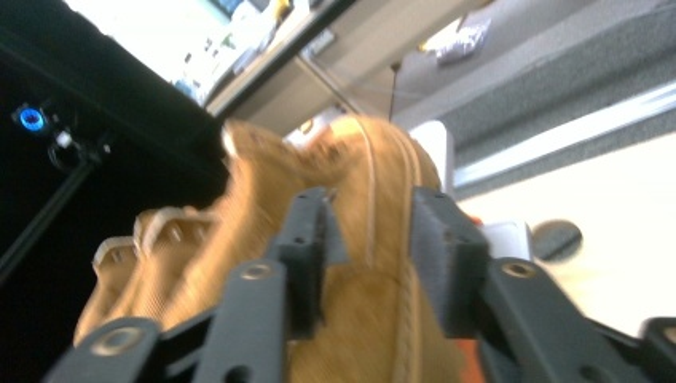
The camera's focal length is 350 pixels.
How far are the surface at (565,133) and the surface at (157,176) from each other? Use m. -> 1.451 m
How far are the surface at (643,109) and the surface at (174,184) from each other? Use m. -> 1.578 m
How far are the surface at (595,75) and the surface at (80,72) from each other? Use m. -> 1.730 m
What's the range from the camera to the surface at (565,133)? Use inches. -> 44.6 in
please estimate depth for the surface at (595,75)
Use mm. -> 1166 mm
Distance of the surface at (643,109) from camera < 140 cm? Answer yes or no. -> yes
